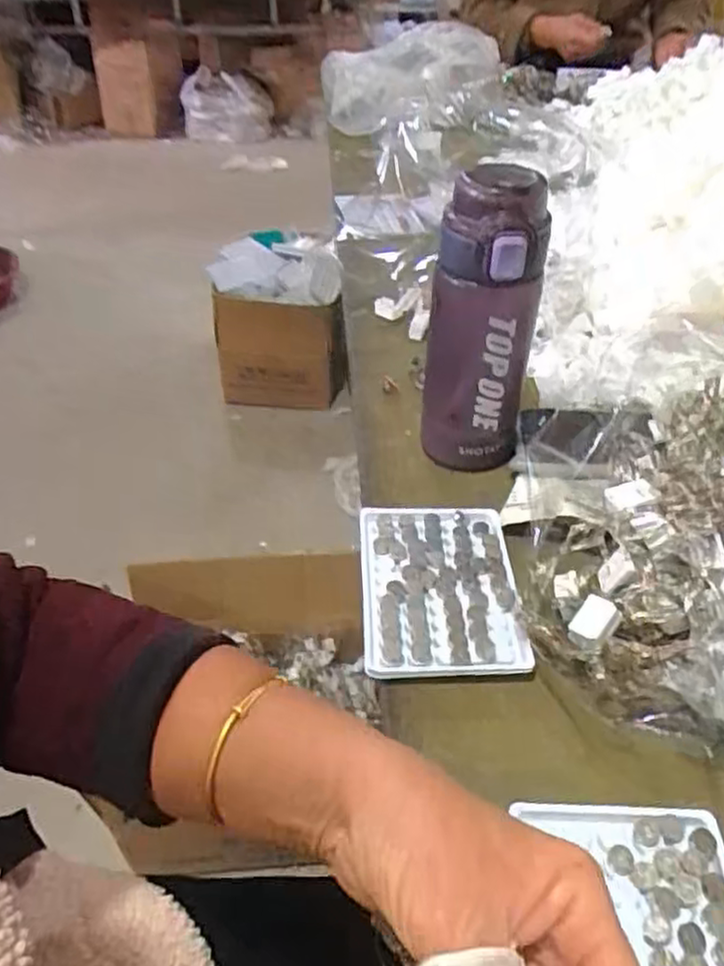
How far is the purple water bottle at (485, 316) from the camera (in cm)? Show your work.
Endpoints: (506, 162), (459, 472)
Physical size: about 21.1 cm
Apparent size = sqrt((506 - 459)^2 + (472 - 162)^2) = 314 px
Focal length: about 710 px
Distance from the camera = focal length * physical size / apparent size = 710 * 21.1 / 314 = 47.7 cm
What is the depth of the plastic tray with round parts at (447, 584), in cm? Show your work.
Endpoints: (362, 596), (518, 596)
Physical size: about 9.8 cm
Apparent size = 518 - 362 = 156 px
Distance from the camera = focal length * physical size / apparent size = 710 * 9.8 / 156 = 44.6 cm
